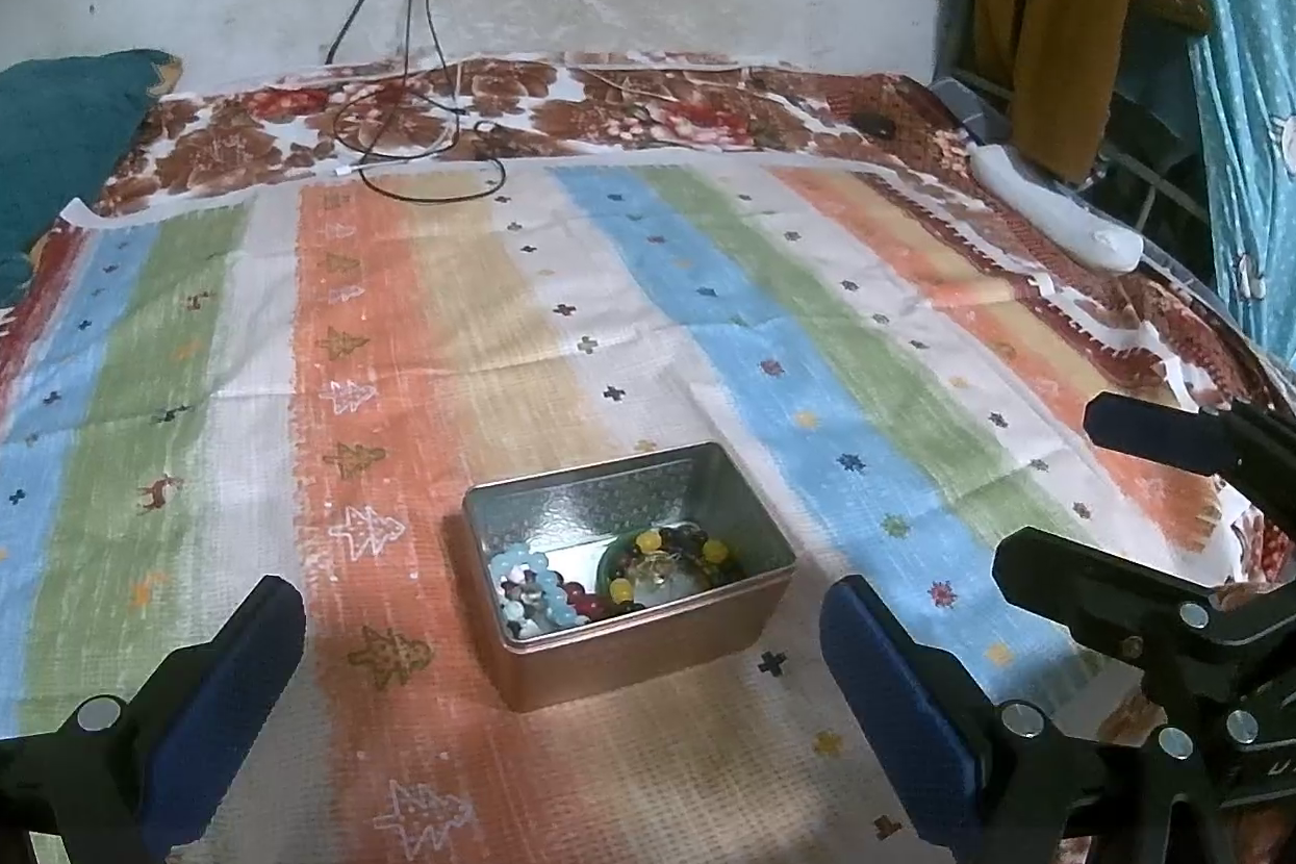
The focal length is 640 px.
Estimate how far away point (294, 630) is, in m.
0.104
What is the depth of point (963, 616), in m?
0.319
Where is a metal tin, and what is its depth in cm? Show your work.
Position in the image: (576, 511)
Endpoints: (602, 463), (653, 677)
Span in pixels = √((653 − 602)² + (677 − 463)²) = 220 px
Real span ≈ 11.0 cm
Depth = focal length × real span / span in pixels = 640 × 11.0 / 220 = 32.0 cm
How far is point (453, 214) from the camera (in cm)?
66.8
